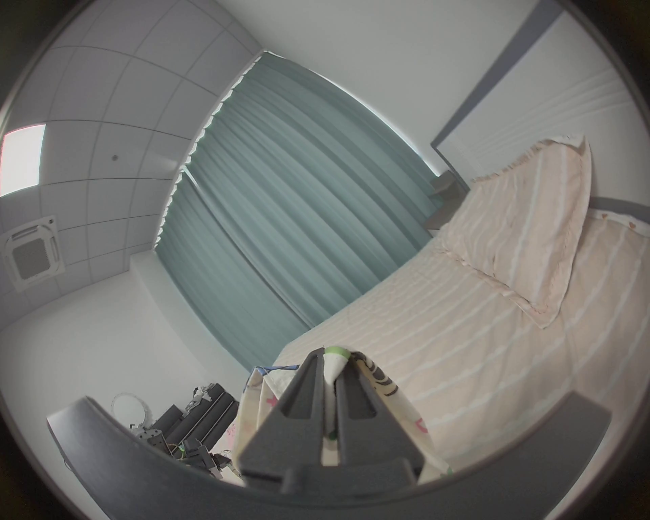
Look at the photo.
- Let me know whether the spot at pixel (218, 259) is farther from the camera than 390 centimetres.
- no
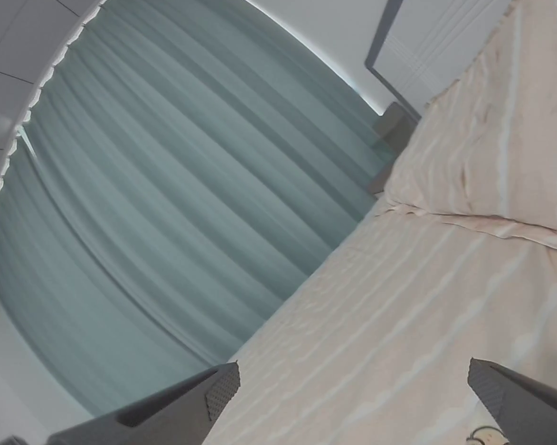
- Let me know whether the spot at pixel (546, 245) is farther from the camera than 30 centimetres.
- no
